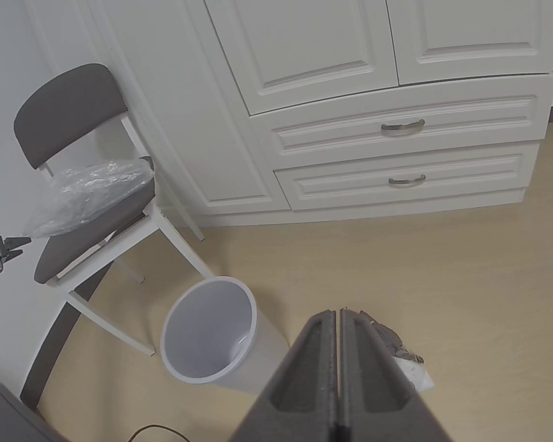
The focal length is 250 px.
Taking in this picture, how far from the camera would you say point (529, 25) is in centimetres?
25.4

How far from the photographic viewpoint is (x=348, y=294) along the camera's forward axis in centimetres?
67.9

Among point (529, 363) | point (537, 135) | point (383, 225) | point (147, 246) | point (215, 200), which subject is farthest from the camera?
point (147, 246)

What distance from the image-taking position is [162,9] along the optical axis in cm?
50.1

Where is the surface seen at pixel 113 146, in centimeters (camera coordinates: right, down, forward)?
(-67.8, -27.6, 94.3)

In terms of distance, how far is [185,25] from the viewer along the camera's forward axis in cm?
52.0

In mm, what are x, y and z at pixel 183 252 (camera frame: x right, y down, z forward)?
(-247, 85, 674)

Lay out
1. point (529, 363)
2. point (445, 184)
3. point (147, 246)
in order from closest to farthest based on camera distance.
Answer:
point (529, 363) → point (445, 184) → point (147, 246)

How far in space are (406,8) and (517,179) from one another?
1.937 ft

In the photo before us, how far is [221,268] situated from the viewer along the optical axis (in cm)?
95.3

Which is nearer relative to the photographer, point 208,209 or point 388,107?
point 388,107

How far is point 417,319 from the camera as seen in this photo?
1.786 ft

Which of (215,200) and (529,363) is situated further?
(215,200)

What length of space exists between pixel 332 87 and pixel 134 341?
0.92m

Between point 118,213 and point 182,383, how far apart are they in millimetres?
505

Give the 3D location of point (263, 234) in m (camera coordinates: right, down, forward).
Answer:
(-0.052, 0.053, 0.998)

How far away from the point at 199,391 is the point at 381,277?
600mm

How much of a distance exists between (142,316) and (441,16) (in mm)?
1289

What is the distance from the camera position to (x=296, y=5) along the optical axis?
42.1 cm

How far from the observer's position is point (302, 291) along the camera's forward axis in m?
0.75

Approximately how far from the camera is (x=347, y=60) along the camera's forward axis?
1.564 feet

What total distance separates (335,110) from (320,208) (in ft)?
1.25

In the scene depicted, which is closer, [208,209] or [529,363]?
[529,363]
